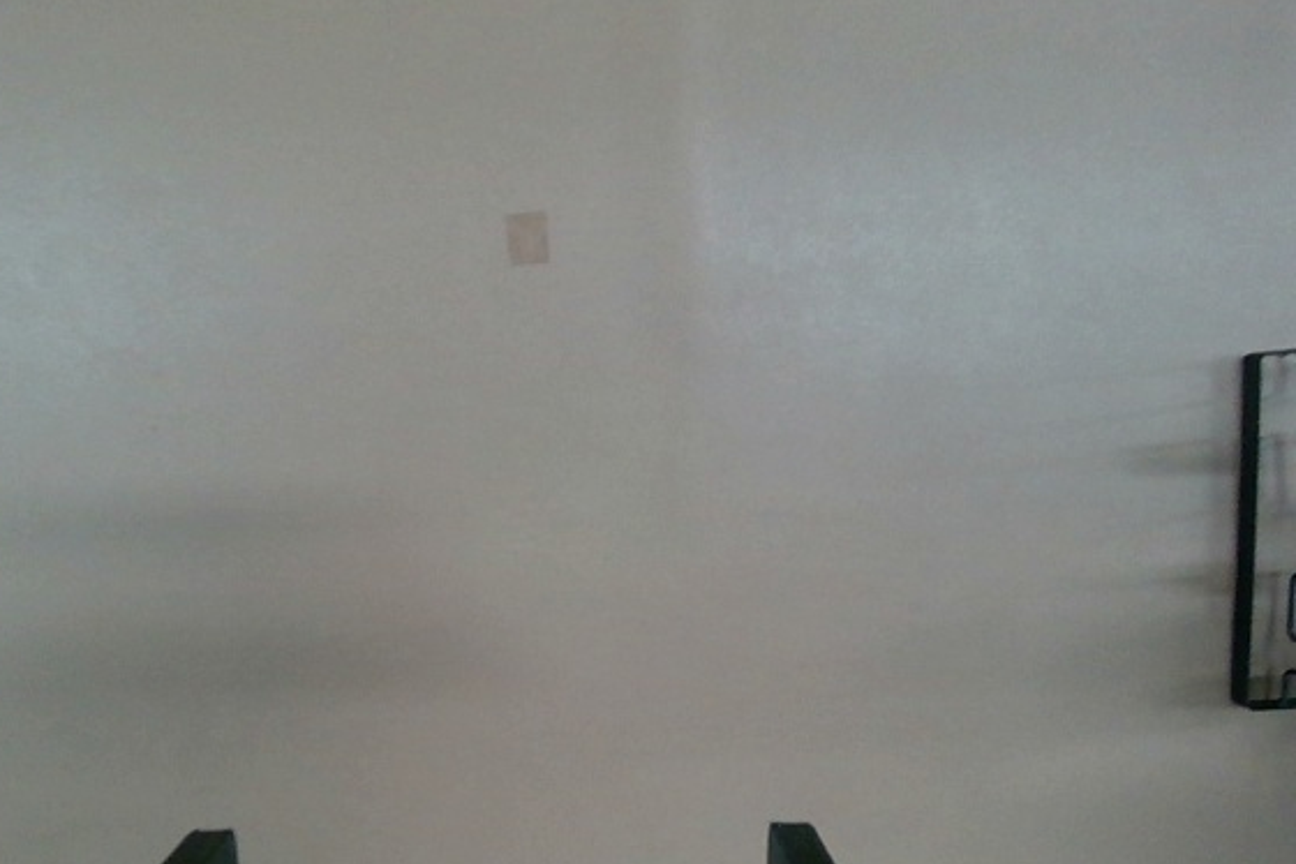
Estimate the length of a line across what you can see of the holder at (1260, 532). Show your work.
Real size ≈ 22.8 cm
Opposite edges: (1262, 352), (1262, 710)
Size in the image = 710 - 352 = 358 px
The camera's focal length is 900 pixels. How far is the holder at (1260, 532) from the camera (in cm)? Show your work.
Distance from the camera = focal length * real size / size in the image = 900 * 22.8 / 358 = 57.3 cm
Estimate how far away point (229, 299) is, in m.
0.53
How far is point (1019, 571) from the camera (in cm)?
55.8
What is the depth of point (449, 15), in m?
0.51
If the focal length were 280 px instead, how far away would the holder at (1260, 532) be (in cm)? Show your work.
Distance from the camera = focal length * real size / size in the image = 280 * 22.8 / 358 = 17.8 cm
